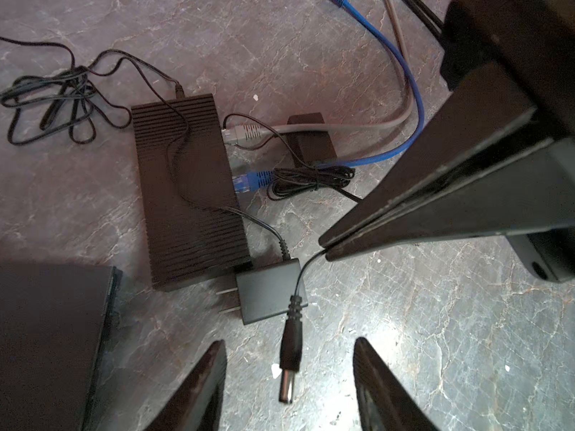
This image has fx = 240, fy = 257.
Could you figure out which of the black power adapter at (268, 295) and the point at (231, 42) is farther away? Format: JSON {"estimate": "point at (231, 42)"}
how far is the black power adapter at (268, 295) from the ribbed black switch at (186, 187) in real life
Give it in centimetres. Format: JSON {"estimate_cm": 9.7}
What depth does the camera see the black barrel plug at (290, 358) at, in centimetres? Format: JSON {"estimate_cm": 9.1}
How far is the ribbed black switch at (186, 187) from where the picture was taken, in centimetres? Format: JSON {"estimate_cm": 18.5}
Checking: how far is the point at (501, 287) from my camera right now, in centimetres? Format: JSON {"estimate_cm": 25.3}
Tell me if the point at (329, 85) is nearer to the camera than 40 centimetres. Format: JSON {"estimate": true}
